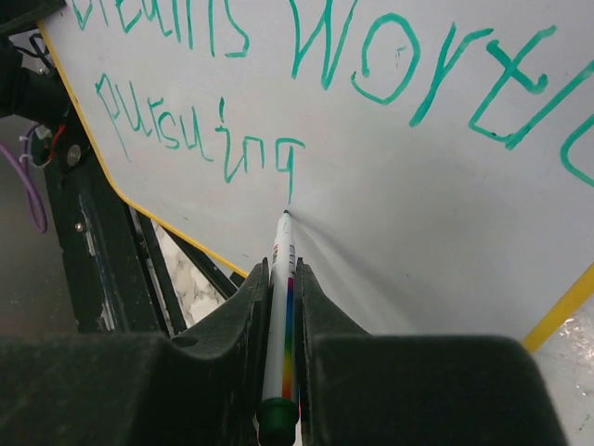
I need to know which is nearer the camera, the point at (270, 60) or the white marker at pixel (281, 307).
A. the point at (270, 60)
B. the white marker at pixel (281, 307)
B.

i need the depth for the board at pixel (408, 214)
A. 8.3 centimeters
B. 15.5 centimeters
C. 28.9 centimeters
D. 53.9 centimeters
B.

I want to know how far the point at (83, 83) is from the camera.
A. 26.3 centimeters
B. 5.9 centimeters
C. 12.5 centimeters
A.

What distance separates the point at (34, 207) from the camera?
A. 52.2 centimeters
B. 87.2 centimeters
A.

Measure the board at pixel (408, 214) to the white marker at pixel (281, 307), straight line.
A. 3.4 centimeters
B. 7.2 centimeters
B.

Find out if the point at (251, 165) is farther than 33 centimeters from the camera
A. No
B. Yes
A.

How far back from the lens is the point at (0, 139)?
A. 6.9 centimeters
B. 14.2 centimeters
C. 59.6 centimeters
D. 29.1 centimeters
C.

